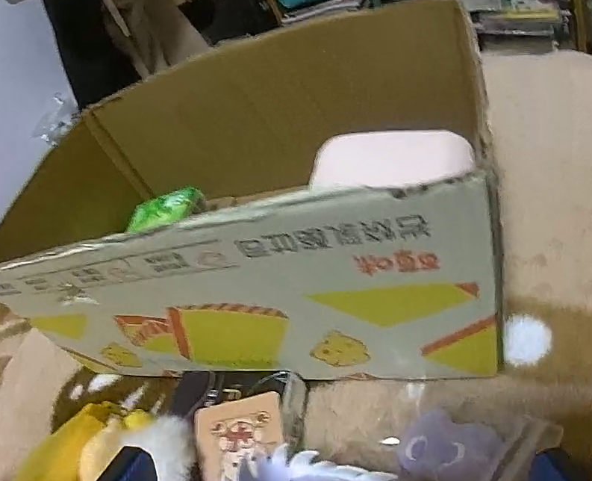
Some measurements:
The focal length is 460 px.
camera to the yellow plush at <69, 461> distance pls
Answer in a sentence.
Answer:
The yellow plush at <69, 461> appears at a camera distance of 16.4 cm.
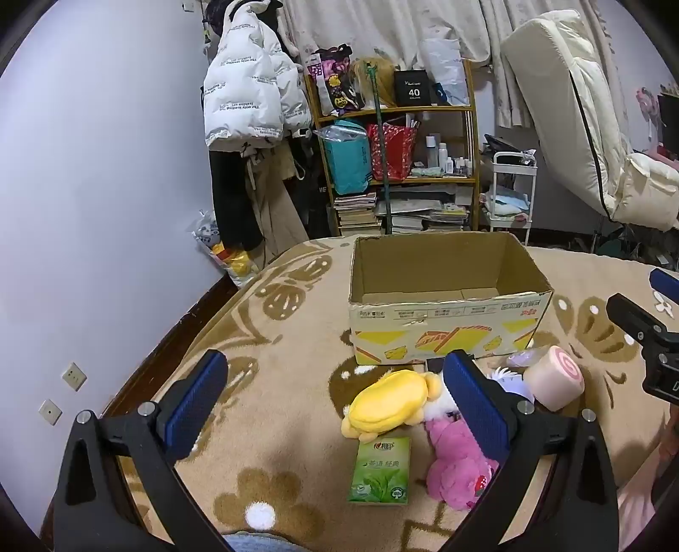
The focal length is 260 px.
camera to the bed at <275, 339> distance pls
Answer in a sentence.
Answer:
The bed at <275, 339> appears at a camera distance of 40.4 cm.
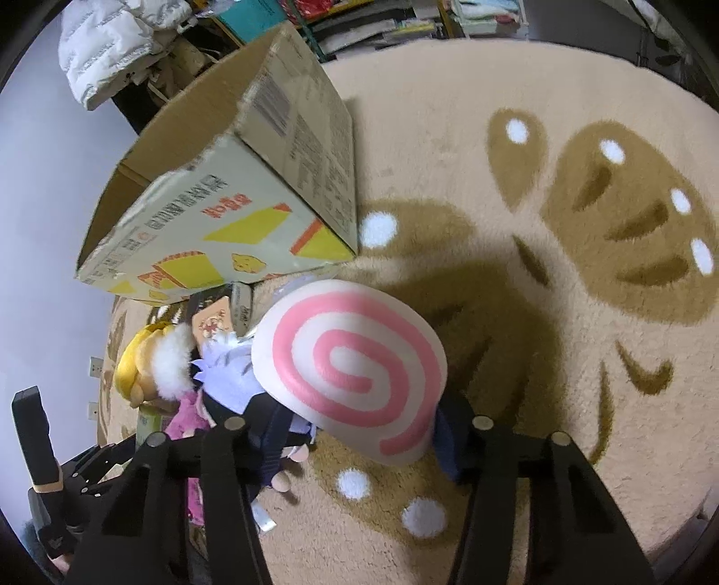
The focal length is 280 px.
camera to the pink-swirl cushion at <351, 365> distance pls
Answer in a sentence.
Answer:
The pink-swirl cushion at <351, 365> appears at a camera distance of 9.1 cm.
